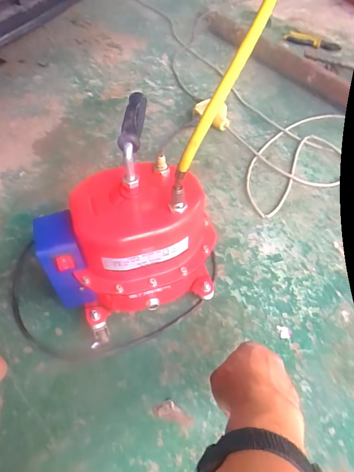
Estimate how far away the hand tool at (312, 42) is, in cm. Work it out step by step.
Edges: (285, 34), (340, 50)
Real size across the line of sight ≈ 20.4 cm
Size in the image = √((340 - 285)² + (50 - 34)²) = 57 px
Focal length ≈ 350 px
Depth = focal length · real size / size in the image = 350 · 20.4 / 57 = 125.3 cm
